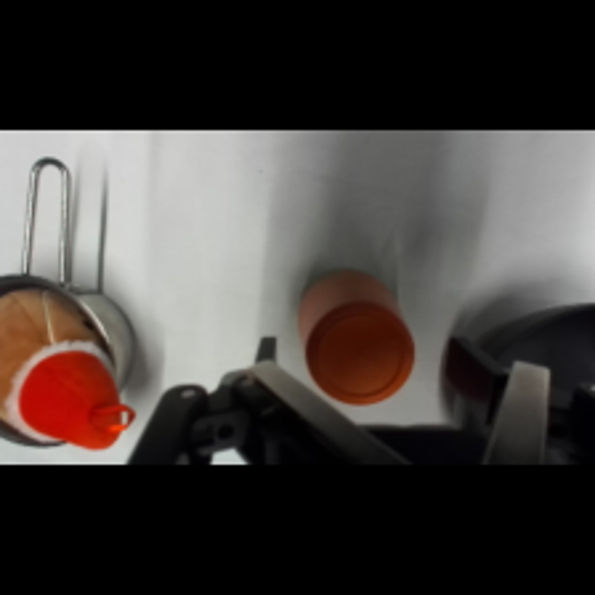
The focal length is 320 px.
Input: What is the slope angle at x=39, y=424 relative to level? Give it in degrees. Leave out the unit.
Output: 20
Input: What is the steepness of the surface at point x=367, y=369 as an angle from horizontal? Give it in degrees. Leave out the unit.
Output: 3
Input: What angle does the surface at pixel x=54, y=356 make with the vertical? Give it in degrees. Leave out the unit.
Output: 47
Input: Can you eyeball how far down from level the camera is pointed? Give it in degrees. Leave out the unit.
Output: 82
